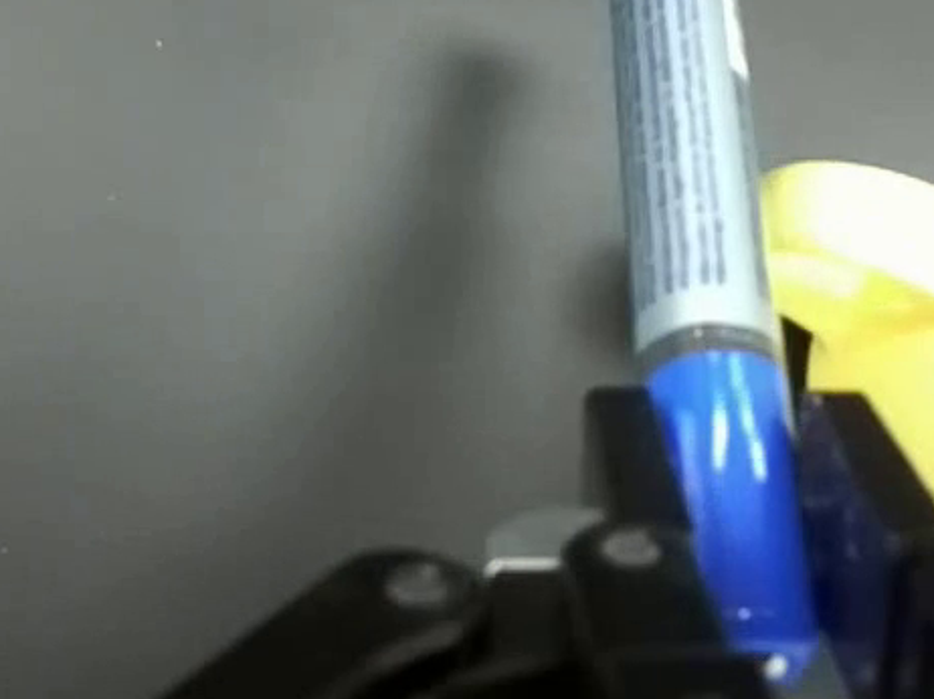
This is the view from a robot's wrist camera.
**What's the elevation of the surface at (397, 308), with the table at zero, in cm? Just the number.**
0.0

